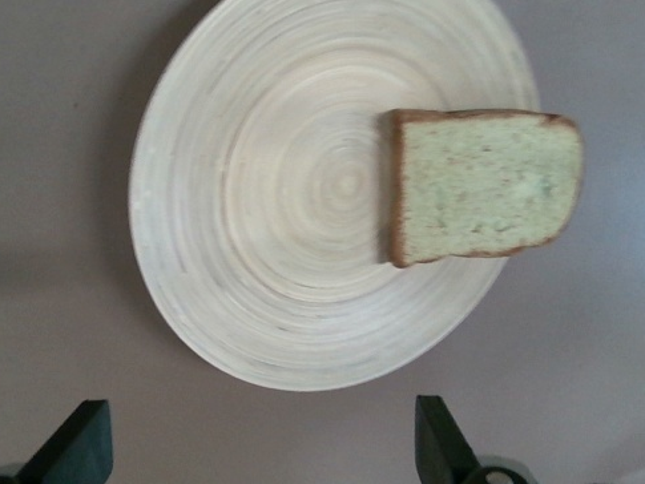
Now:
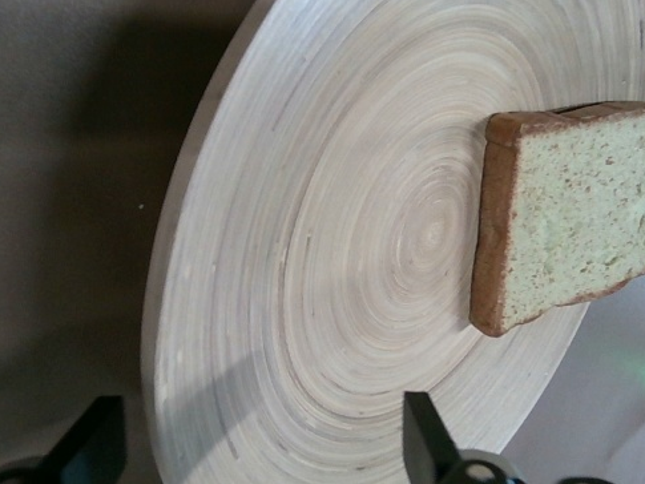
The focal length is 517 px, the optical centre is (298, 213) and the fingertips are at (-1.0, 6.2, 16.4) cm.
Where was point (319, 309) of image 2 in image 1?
[253, 211]
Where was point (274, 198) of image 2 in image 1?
[210, 130]
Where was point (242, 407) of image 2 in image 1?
[191, 245]
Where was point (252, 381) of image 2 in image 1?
[200, 235]
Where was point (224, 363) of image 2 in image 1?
[179, 214]
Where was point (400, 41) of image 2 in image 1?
[303, 56]
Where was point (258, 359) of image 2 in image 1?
[205, 224]
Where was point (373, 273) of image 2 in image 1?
[296, 199]
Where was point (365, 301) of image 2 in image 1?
[290, 216]
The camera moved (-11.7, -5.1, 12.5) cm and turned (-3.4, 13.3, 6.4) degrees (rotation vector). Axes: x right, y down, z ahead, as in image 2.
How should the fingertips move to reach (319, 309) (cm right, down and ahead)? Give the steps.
In image 1: (253, 211)
Lens distortion: small
With the camera's turn undone = (253, 211) rotated by (3.4, -13.3, -6.4) degrees = (126, 192)
Shift in x = 126 - 319 = -193 px
Pixels from centre = 126 - 298 = -172 px
Depth = (focal length * move right - pixels from centre * move ahead) / shift = (517 * (-11.7) - (-172) * 12.5) / (-193) = (-6048.9 - (-2150)) / (-193) = -3898.9 / (-193) = 20.2 cm
Right of the camera = (x - centre x) * depth / focal length = (319 - 298) * 20.2 / 517 = 0.8 cm
Down from the camera = (y - centre y) * depth / focal length = (309 - 213) * 20.2 / 517 = 3.8 cm
From the fingertips = (right, down, depth) - fingertips = (0.8, 3.8, 20.2) - (-1.0, 6.2, 16.4) = (1.8, -2.4, 3.8) cm
Between the fingers? no
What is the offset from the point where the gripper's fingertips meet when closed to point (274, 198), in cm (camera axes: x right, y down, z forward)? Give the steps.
In image 1: (210, 130)
Lens distortion: small
With the camera's turn undone = (210, 130) rotated by (3.4, -13.3, -6.4) degrees = (66, 109)
Shift in x = 66 - 274 = -208 px
Pixels from centre = 66 - 298 = -232 px
Depth = (focal length * move right - pixels from centre * move ahead) / shift = (517 * (-11.7) - (-232) * 12.5) / (-208) = (-6048.9 - (-2900)) / (-208) = -3148.9 / (-208) = 15.1 cm
Right of the camera = (x - centre x) * depth / focal length = (274 - 298) * 15.1 / 517 = -0.7 cm
Down from the camera = (y - centre y) * depth / focal length = (198 - 213) * 15.1 / 517 = -0.4 cm
From the fingertips = (right, down, depth) - fingertips = (-0.7, -0.4, 15.1) - (-1.0, 6.2, 16.4) = (0.3, -6.6, -1.3) cm
Between the fingers? no
